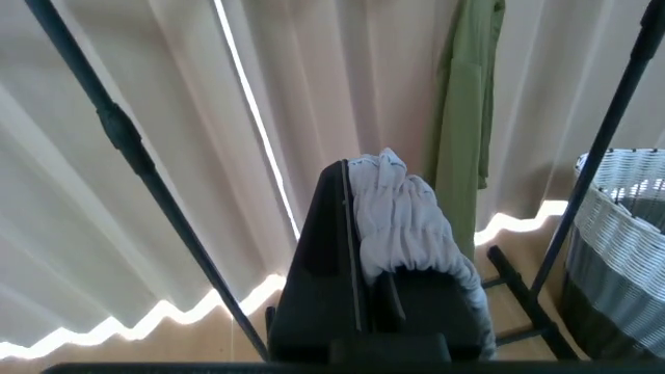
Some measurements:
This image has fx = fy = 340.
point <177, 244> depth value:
946mm
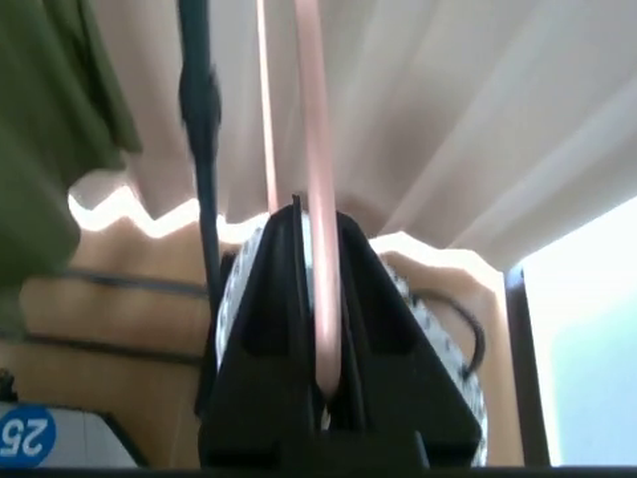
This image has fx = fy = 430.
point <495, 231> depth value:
1096mm
